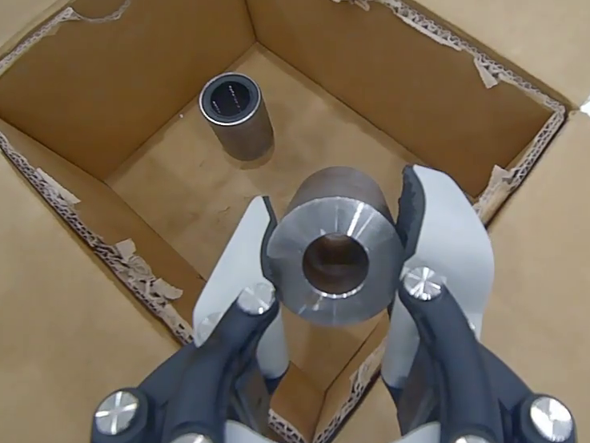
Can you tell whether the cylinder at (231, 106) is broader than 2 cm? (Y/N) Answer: Y
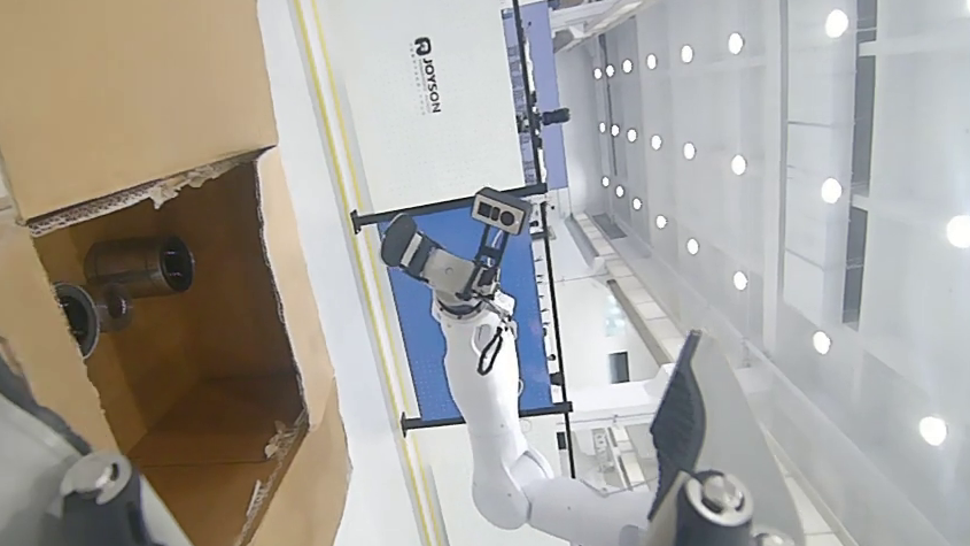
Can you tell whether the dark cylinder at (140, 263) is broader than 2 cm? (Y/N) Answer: Y
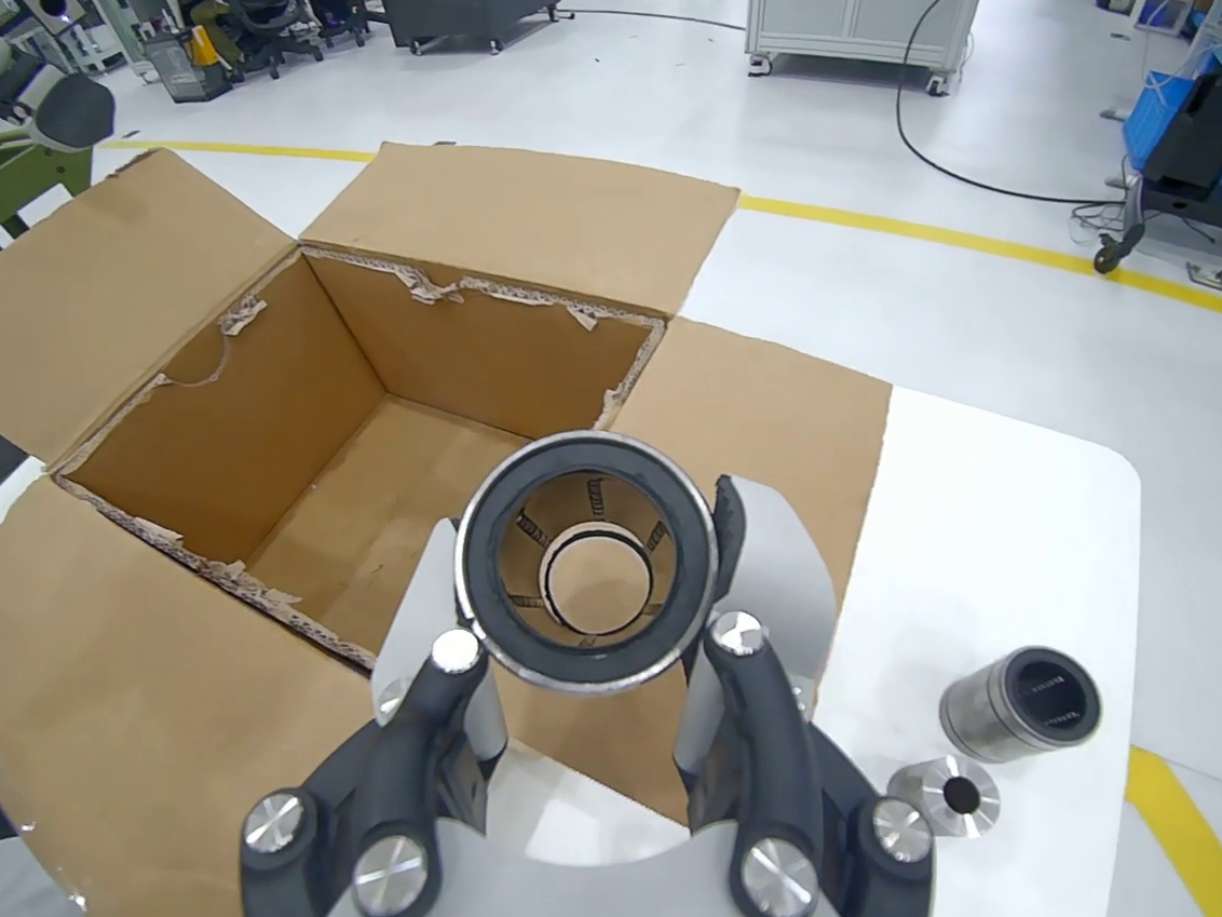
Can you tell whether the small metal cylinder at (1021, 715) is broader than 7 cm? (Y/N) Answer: N
